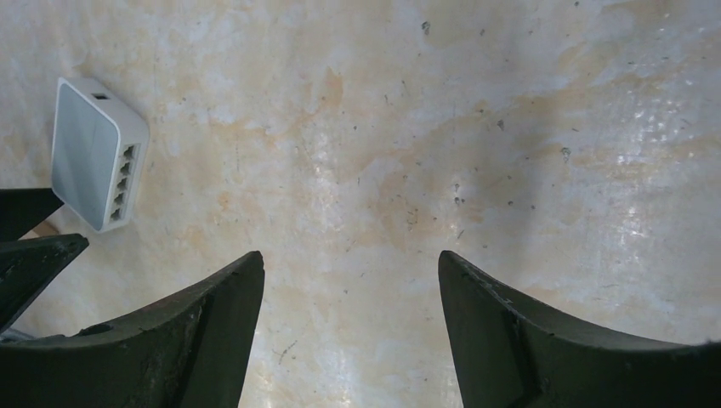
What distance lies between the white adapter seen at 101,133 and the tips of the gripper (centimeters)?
21.8 centimeters.

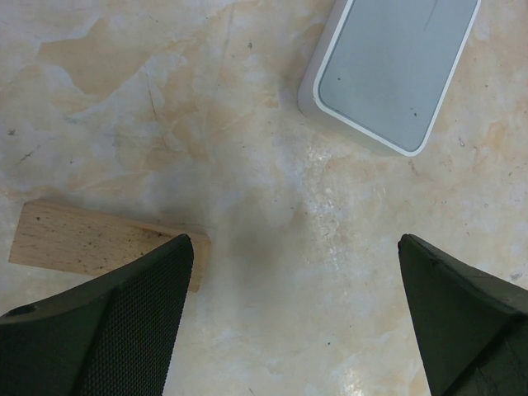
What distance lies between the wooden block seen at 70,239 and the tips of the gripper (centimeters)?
9.2 centimeters.

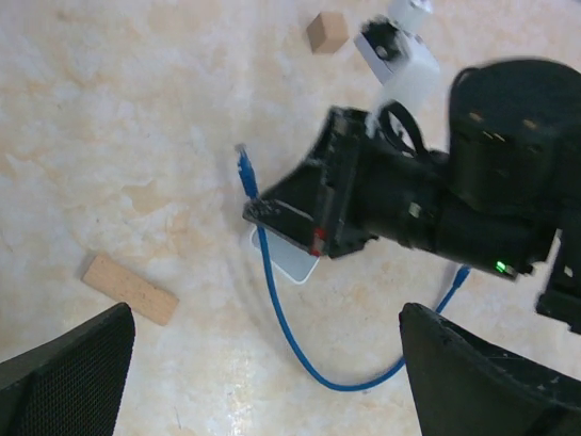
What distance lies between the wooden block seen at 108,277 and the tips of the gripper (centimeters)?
24.5 centimeters.

